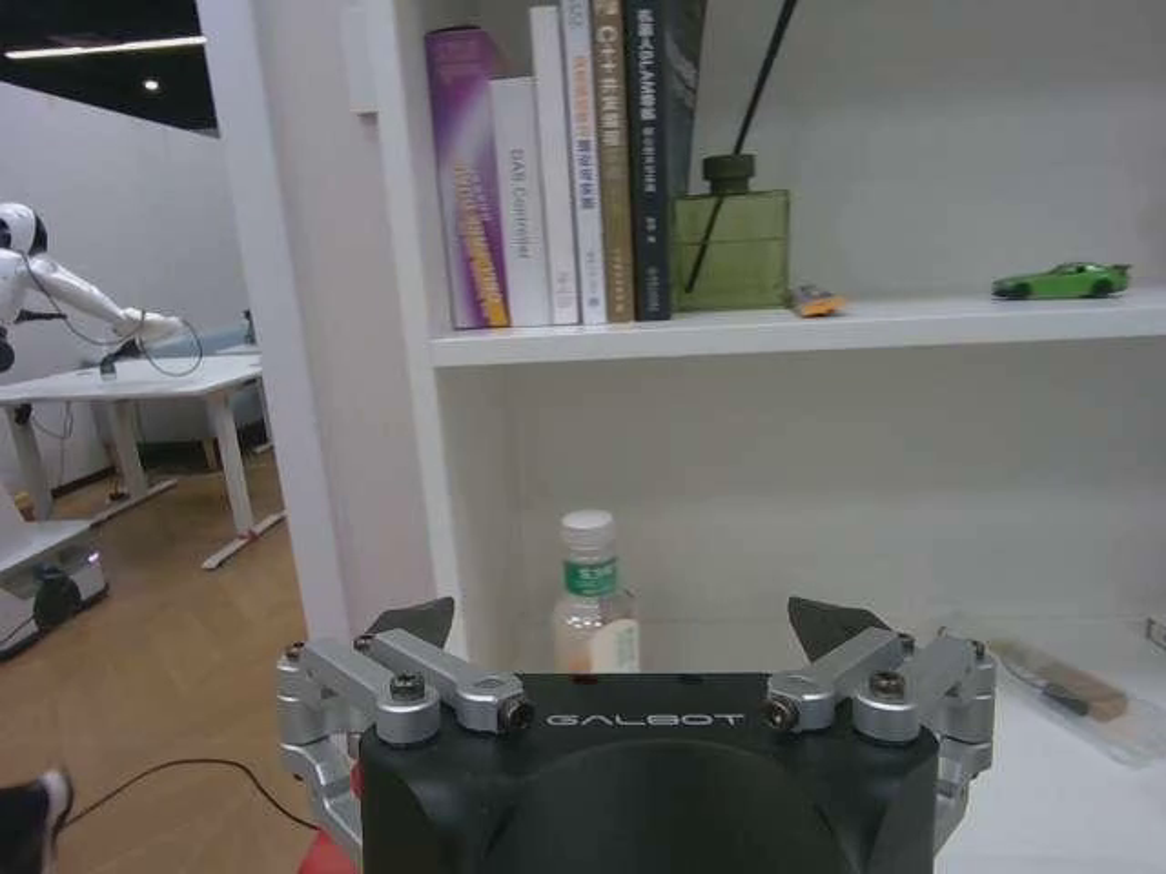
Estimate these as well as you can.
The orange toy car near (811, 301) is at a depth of 513 mm.
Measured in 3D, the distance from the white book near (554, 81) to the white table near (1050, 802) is 614 mm.
